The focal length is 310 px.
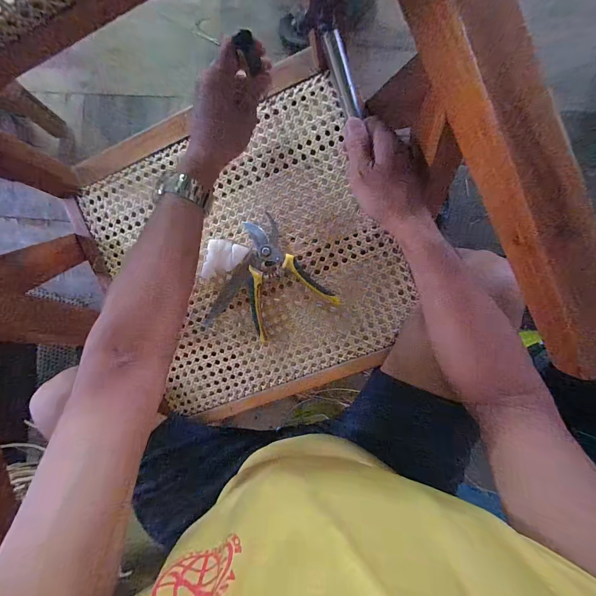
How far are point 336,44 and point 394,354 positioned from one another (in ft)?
1.274

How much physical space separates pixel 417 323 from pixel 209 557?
1.117 ft

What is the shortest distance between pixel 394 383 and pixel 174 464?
1.279 ft

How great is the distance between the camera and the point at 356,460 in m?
0.350

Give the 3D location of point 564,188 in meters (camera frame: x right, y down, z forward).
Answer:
(0.169, -0.069, 0.197)

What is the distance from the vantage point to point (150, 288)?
318 millimetres

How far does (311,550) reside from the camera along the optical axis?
0.717 ft

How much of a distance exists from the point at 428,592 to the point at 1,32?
55.0 cm

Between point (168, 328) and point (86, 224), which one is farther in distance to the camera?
point (86, 224)

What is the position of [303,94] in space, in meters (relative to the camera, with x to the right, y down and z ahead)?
(0.008, -0.302, 0.460)

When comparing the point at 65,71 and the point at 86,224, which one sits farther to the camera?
the point at 65,71

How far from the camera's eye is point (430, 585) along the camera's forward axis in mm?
191

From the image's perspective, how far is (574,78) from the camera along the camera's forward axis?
36.01 inches

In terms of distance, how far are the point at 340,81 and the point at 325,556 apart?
43.0 cm

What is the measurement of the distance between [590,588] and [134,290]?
394mm

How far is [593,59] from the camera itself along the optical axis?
0.858 m

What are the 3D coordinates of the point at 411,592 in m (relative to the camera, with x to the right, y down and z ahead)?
(0.069, 0.179, 0.188)

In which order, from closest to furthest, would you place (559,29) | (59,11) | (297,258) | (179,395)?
(59,11)
(297,258)
(179,395)
(559,29)

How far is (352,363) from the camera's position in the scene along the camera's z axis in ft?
1.618

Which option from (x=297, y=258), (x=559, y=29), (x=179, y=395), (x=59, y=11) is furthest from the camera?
(x=559, y=29)

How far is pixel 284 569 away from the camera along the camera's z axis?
0.207 metres

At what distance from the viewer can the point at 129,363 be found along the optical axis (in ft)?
0.953

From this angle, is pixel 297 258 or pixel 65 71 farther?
pixel 65 71
